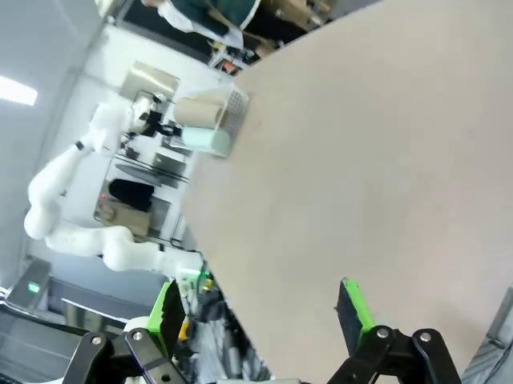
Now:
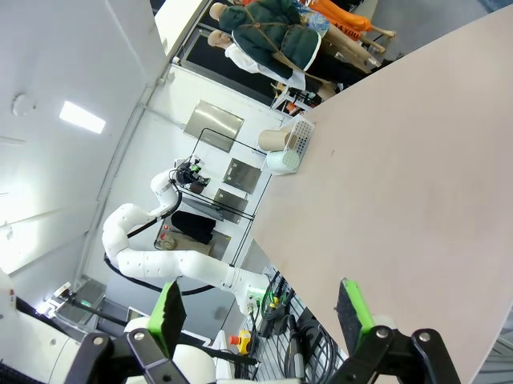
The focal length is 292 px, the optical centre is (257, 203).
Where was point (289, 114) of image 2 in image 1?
[228, 73]
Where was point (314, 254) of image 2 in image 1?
[239, 247]
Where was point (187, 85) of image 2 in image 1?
[122, 45]
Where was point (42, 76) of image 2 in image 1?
out of view
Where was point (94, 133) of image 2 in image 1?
[26, 105]
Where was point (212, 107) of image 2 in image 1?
[148, 68]
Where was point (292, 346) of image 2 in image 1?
[227, 337]
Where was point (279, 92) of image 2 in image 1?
[216, 50]
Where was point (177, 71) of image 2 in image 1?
[112, 32]
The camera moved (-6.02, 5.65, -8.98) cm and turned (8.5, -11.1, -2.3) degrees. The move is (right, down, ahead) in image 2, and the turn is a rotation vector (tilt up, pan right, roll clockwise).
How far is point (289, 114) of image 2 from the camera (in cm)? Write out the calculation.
Match in image 1: (228, 73)
Lens distortion: too large to triangulate
Estimated depth ~ 372.1 cm
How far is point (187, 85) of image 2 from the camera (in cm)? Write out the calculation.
Match in image 1: (122, 45)
Lens distortion: too large to triangulate
Estimated depth ~ 431.5 cm
